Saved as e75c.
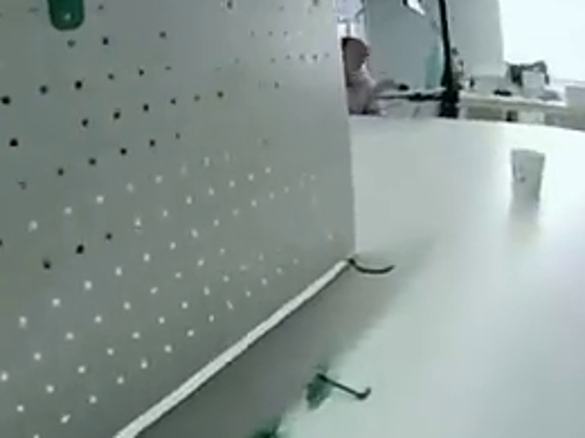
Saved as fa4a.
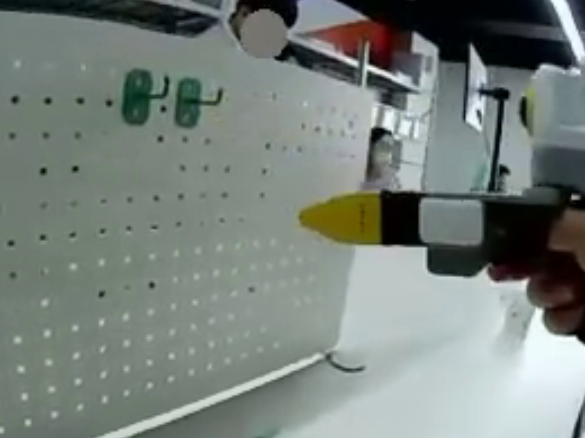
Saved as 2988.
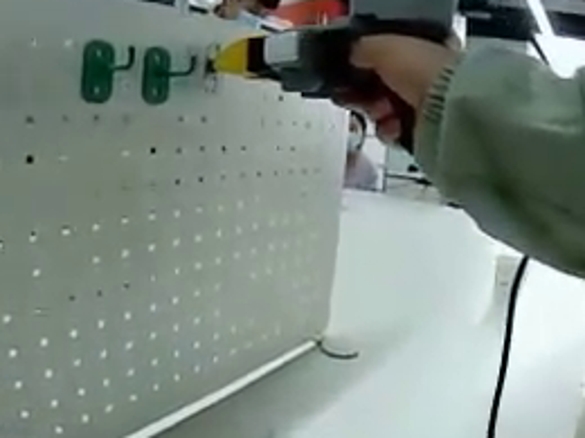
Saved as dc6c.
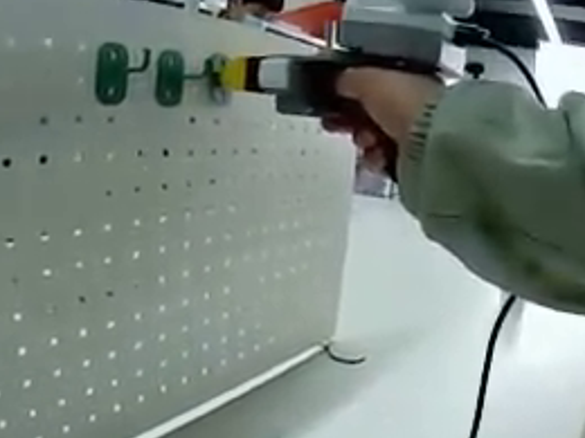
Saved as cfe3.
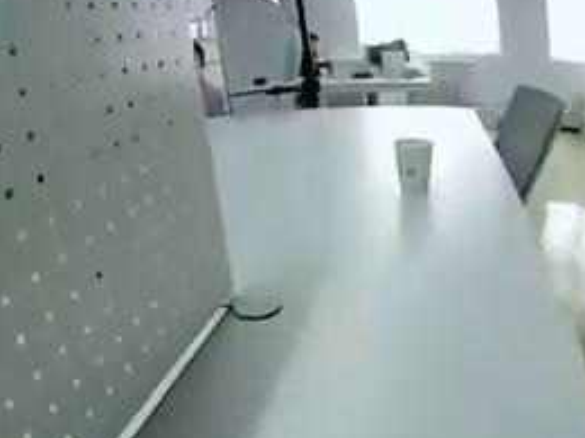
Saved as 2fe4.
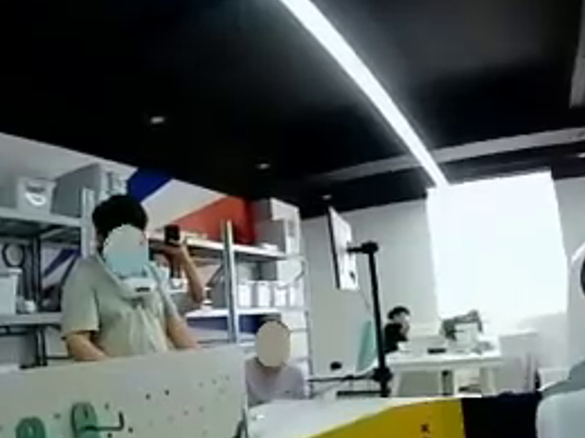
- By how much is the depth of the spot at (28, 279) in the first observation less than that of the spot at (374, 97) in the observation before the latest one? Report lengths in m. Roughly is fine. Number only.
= 3.78
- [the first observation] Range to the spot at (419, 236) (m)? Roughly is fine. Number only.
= 0.66
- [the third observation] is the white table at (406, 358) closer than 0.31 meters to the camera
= no
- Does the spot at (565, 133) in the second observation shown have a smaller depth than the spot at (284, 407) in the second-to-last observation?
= yes
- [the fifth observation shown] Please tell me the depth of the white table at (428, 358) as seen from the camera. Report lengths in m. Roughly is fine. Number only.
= 0.38
